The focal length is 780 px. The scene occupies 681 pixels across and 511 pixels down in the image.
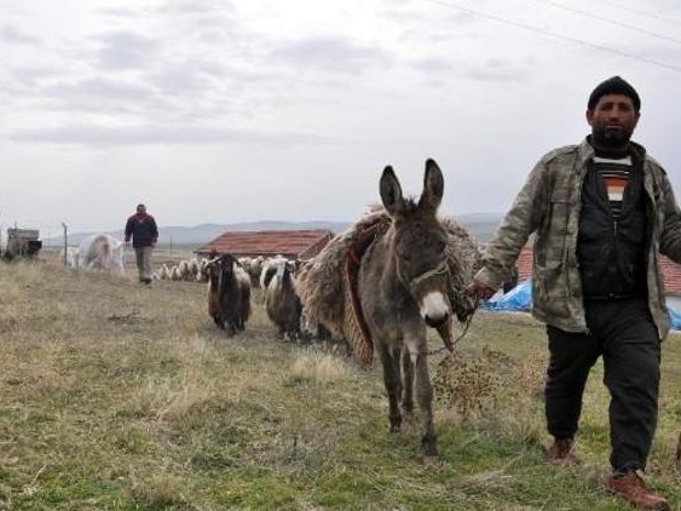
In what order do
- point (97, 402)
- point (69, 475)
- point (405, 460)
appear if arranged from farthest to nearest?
point (97, 402), point (405, 460), point (69, 475)

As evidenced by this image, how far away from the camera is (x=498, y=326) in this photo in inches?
750

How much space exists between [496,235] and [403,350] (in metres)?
1.70

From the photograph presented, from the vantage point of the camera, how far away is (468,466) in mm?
5210

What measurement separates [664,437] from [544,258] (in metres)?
2.73

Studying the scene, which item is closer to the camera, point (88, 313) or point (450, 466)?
point (450, 466)

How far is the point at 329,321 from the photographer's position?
6.99 meters

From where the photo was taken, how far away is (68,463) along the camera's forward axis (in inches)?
182

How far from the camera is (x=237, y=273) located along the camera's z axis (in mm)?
13684

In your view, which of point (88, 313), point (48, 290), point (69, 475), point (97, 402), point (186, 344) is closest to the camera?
point (69, 475)

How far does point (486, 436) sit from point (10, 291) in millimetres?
10629

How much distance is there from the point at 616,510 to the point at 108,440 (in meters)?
3.19

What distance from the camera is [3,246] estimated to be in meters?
23.7

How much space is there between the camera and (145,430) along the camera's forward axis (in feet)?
17.8

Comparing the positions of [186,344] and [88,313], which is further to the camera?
[88,313]

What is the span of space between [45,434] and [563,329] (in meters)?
3.44

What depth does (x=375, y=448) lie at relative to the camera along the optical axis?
5579 millimetres

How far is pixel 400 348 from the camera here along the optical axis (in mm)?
5955

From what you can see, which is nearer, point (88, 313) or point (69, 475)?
point (69, 475)

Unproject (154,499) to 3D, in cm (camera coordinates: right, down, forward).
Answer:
(-97, 126, 406)

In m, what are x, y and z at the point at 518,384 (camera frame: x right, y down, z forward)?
(1.95, 1.41, 8.53)

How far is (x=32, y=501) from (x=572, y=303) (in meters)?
3.23

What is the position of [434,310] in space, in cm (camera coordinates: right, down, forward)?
(58, 34, 480)
